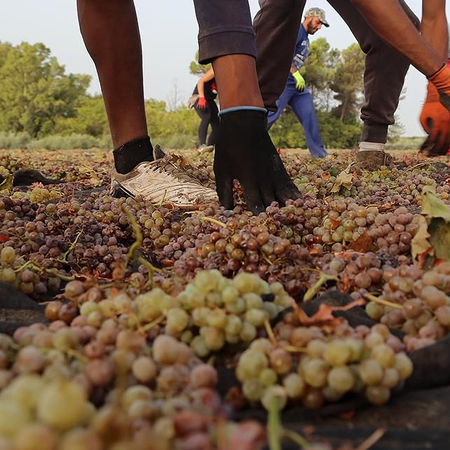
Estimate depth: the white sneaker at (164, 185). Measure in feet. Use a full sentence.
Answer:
The camera depth at the white sneaker at (164, 185) is 5.9 ft.
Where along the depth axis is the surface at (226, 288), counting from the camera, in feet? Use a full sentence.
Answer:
As far as I can tell, the surface at (226, 288) is 3.1 ft from the camera.
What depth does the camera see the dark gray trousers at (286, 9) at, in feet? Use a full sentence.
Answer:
The estimated depth of the dark gray trousers at (286, 9) from the camera is 7.8 ft.
